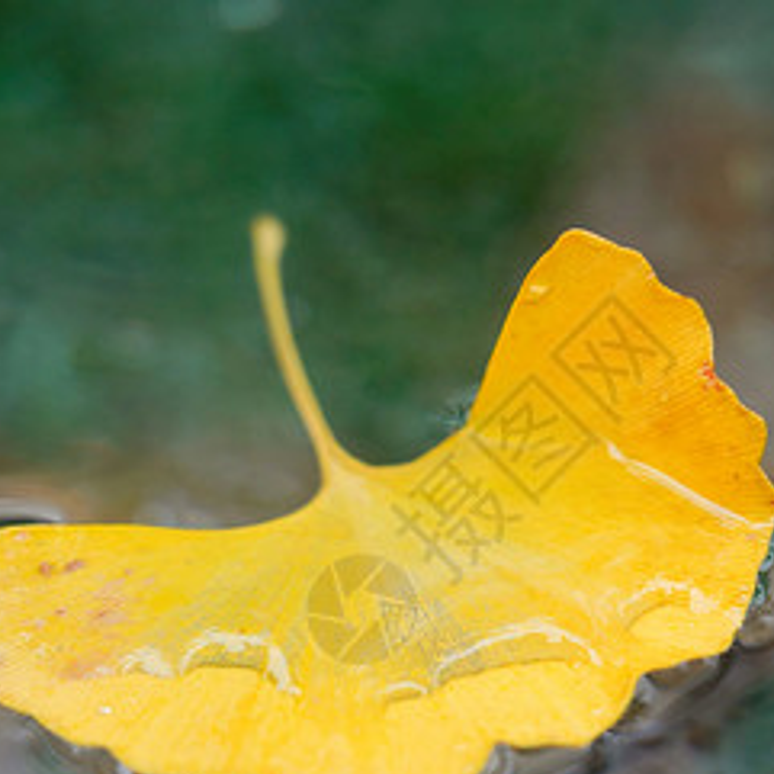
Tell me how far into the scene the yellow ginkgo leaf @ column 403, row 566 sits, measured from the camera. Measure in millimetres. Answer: 166 mm
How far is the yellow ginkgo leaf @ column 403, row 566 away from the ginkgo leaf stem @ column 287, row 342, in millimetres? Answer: 35 mm
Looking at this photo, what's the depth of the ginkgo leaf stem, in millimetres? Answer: 194 mm
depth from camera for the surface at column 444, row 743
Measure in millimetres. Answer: 152 mm
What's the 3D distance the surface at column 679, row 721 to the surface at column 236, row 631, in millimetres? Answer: 32 mm
